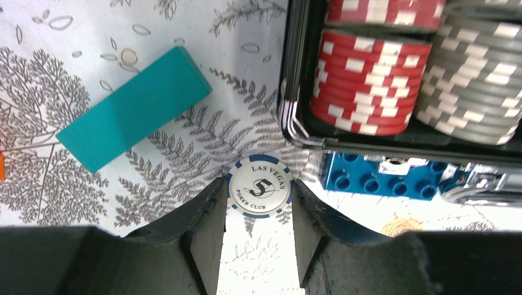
(1) How far in front of the tool tip does the teal block near column 167, row 88 sit along the gripper's pointing direction, ignoring sideways offset?
Solution: About 1.7 cm.
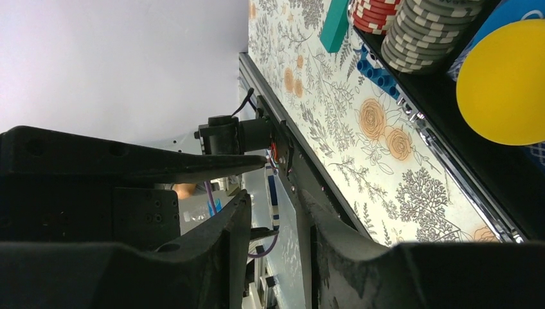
(2) How far in front of the tool tip does the teal block near column 335, row 24 sit along the gripper's pointing direction, ignoring sideways offset?
Solution: About 19.7 cm.
